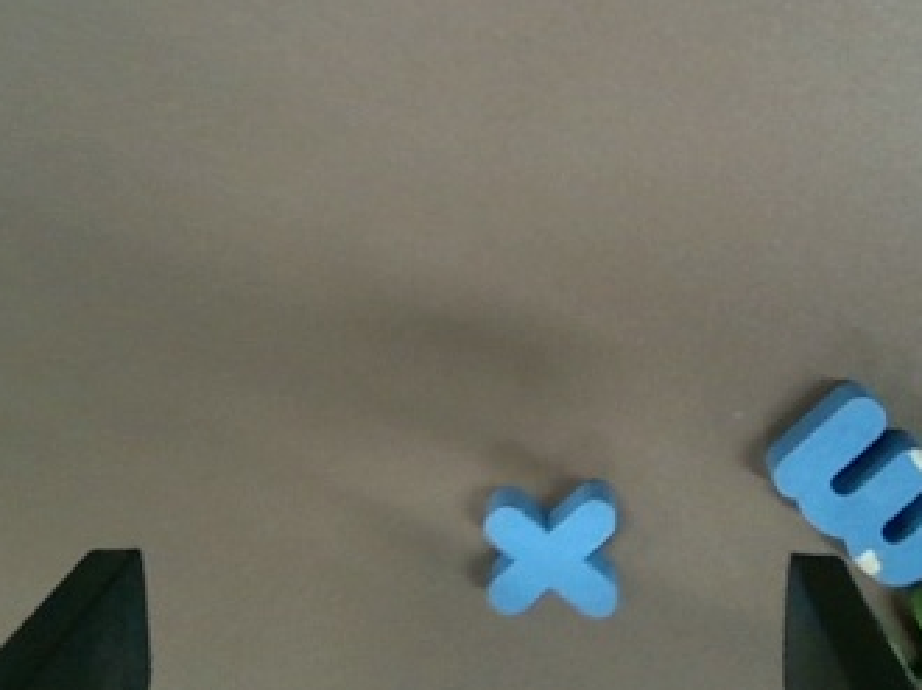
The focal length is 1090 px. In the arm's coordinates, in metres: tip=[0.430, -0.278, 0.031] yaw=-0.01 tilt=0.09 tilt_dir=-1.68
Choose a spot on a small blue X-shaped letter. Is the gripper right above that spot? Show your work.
Small blue X-shaped letter: pixel (546, 551)
Where the gripper would land: (481, 500)
Error right in the image ≈ 0.012 m
Error up in the image ≈ -0.009 m
Image right, in the arm's axes = (cos(yaw), sin(yaw)) = (cos(-0.01), sin(-0.01)) = (1.000, -0.010)
Image up, in the arm's axes = (-sin(yaw), cos(yaw)) = (0.010, 1.000)
Move = error right × image right + error up × image up = 0.012 × (1.000, -0.010) + (-0.009) × (0.010, 1.000) = (0.012, -0.009) m
Goal = tip + move = (0.430, -0.278) + (0.012, -0.009) = (0.442, -0.287) m
Length of the move = √(0.012² + (-0.009)²) = 0.015 m
Lined up (within 0.02 m)? 0.015 < 0.02, so yes
